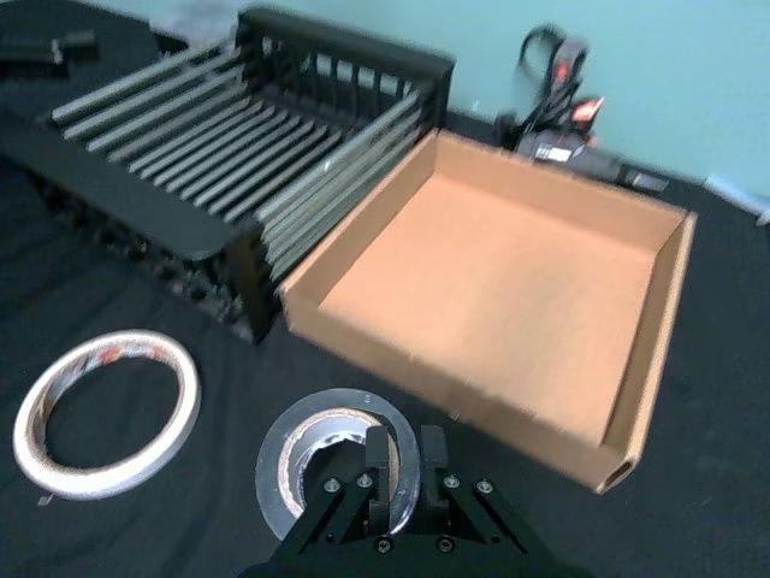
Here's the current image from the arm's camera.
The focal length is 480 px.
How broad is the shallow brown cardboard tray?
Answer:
7.9 in.
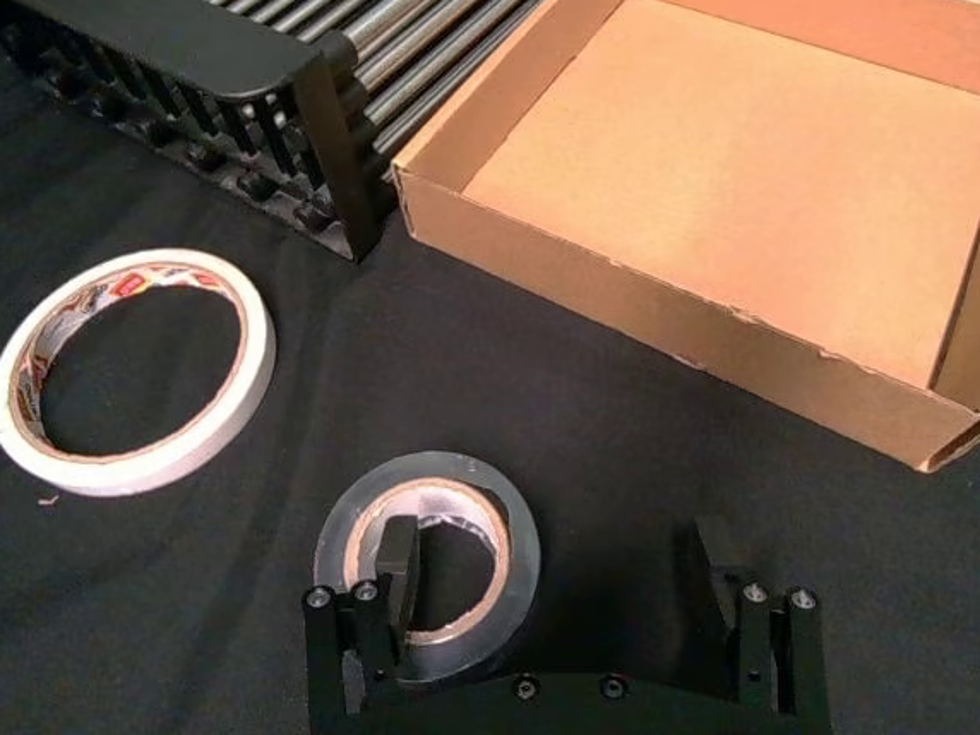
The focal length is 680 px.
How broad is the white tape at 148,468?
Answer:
3.6 in.
